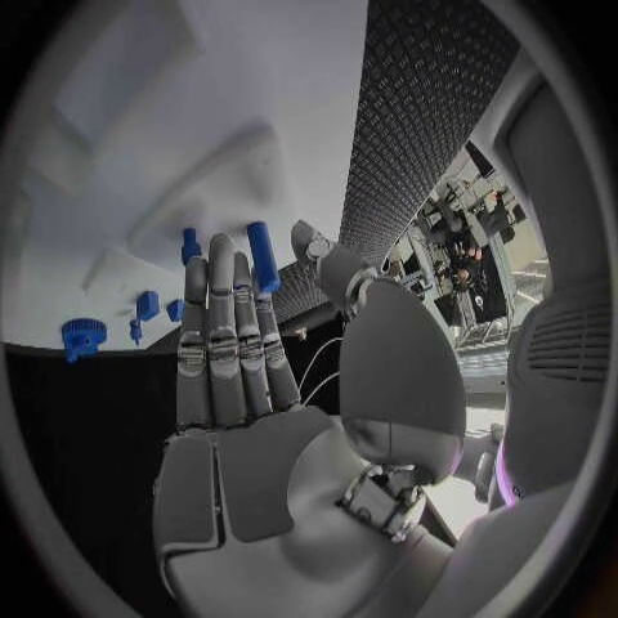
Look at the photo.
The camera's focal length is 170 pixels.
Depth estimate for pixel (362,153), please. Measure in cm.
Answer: 10.8
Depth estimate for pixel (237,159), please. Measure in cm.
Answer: 7.4
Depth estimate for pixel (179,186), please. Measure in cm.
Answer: 6.9
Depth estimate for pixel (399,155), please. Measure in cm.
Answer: 11.6
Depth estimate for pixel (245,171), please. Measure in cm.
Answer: 8.3
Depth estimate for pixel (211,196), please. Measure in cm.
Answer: 8.4
